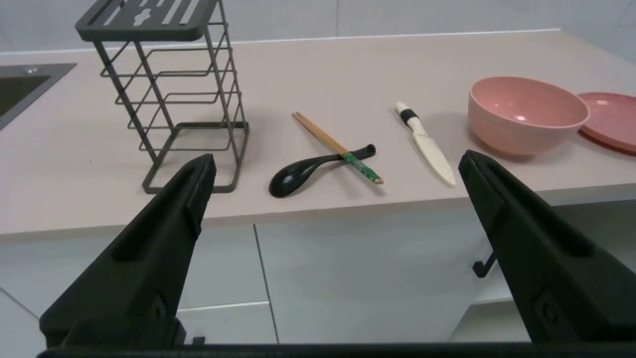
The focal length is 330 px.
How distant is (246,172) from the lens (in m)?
0.440

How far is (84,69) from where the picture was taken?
28.11 inches

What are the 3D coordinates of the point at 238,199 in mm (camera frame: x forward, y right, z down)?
(403, -97, 21)

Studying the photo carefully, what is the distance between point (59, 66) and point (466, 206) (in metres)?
0.881

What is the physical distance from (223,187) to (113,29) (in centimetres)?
19.5

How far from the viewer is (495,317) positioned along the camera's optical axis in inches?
36.88

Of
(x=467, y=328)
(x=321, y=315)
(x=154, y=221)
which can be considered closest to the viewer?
(x=154, y=221)

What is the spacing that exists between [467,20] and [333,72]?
0.444 m

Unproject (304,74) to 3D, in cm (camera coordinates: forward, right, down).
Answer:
(68.4, -2.7, -22.6)

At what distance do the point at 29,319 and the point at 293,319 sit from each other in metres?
0.426

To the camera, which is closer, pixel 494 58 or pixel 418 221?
pixel 418 221

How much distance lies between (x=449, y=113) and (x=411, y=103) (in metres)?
0.067

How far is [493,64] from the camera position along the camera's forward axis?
72.4 cm

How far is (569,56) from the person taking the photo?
76.4 cm

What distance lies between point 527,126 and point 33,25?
41.07 inches

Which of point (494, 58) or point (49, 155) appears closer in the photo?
point (49, 155)

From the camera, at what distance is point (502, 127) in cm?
41.6

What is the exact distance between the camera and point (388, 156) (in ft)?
1.526

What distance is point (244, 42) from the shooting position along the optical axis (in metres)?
0.836

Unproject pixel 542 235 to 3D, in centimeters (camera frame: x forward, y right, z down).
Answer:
(8.6, 5.9, 1.4)

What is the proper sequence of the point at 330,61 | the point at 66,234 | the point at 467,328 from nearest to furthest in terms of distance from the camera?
1. the point at 66,234
2. the point at 330,61
3. the point at 467,328

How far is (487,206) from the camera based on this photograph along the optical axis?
11.0 cm

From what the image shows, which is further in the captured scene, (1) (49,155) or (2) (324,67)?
(2) (324,67)
